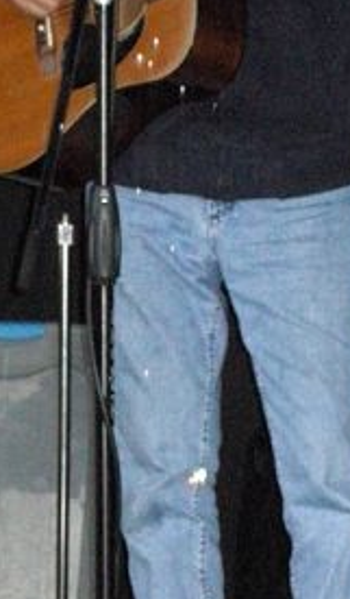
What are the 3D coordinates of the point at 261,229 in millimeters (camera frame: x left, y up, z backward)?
(-127, 102, -5237)

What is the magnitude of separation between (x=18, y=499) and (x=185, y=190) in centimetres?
200

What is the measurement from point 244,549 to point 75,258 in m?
0.72

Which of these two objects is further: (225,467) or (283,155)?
(225,467)

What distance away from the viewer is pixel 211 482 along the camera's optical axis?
5.44 metres

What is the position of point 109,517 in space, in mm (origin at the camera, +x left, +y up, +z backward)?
(76, -253, -4192)

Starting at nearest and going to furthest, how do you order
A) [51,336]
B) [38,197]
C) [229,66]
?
[38,197], [229,66], [51,336]

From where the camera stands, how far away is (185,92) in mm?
5263

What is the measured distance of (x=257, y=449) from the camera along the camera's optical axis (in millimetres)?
7725

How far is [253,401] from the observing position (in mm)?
8063

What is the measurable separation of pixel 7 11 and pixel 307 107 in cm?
90

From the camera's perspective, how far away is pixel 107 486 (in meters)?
4.15

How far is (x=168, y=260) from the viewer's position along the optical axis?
535 cm

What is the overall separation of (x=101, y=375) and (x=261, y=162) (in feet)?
3.61

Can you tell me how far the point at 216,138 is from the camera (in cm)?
528

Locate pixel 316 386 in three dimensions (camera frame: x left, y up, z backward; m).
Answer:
(-0.20, -0.13, -5.18)

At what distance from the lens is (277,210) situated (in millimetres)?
5230

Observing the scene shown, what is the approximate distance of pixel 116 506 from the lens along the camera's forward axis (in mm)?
4299

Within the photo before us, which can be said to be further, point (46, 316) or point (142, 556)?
point (46, 316)

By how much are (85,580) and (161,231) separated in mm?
1806

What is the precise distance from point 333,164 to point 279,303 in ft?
0.74

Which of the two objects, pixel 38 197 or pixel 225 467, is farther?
pixel 225 467

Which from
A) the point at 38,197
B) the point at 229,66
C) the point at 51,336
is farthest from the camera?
the point at 51,336
